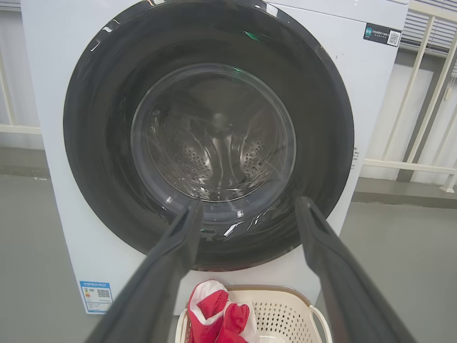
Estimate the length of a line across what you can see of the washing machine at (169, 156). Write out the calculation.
True size ≈ 58.7 cm
Opposite edges: (46, 156), (362, 156)
Size in the image = 362 - 46 = 316 px
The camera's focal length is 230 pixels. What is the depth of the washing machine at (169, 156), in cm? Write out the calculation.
Depth = focal length * true size / size in the image = 230 * 58.7 / 316 = 42.7 cm
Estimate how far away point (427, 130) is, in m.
1.430
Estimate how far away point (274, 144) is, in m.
0.440
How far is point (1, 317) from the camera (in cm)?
51.7
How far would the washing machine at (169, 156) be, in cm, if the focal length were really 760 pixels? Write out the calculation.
Depth = focal length * true size / size in the image = 760 * 58.7 / 316 = 141.2 cm
